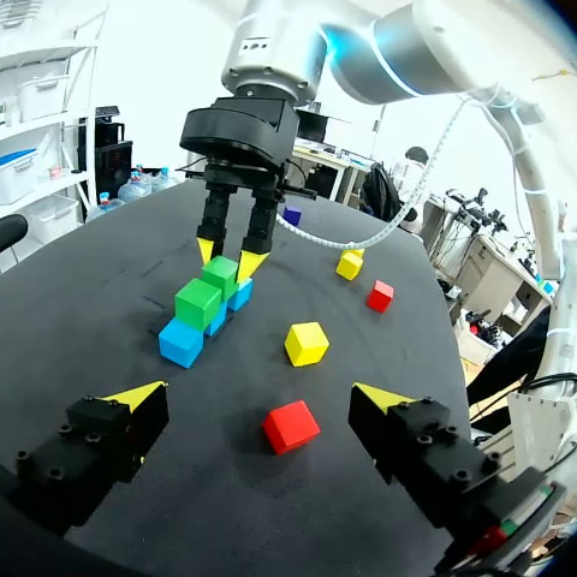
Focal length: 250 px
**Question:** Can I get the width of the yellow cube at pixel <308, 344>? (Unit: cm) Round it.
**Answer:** About 4 cm across.

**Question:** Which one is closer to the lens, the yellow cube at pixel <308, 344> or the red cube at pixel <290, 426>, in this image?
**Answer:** The red cube, I think.

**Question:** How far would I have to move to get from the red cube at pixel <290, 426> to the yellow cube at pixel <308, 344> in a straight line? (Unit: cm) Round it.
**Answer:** About 8 cm apart.

